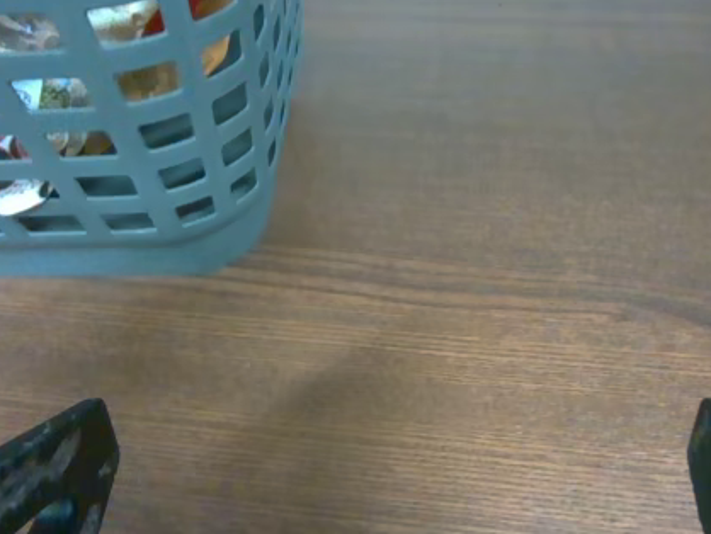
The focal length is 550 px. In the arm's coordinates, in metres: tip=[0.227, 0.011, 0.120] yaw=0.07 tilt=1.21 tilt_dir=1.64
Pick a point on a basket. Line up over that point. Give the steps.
Basket: at (235, 177)
Spot straight below the gripper: below the picture
Error right in the picture ~ -0.081 m
Error up in the picture ~ 0.151 m
Picture right, in the arm's axes = (cos(yaw), sin(yaw)) = (cos(0.07), sin(0.07)) = (0.998, 0.070)
Picture up, in the arm's axes = (-sin(yaw), cos(yaw)) = (-0.070, 0.998)
Move = error right * picture right + error up * picture up = -0.081 * (0.998, 0.070) + 0.151 * (-0.070, 0.998) = (-0.091, 0.145) m
New position = tip + move = (0.227, 0.011) + (-0.091, 0.145) = (0.136, 0.156) m
Length of the move = sqrt((-0.091)**2 + 0.145**2) = 0.171 m
Lined up before the move (within 0.02 m)? 0.171 >= 0.02, so no
